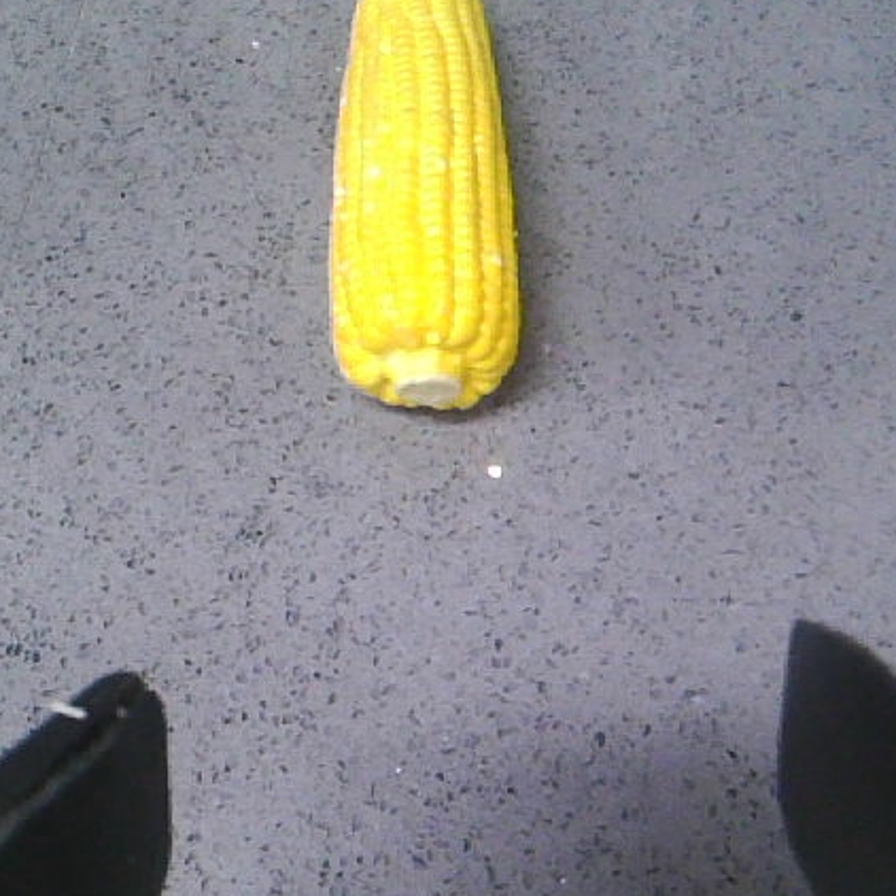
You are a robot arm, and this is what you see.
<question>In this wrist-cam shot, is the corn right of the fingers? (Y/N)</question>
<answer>N.</answer>
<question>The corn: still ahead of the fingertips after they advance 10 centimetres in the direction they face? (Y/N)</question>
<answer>Y.</answer>
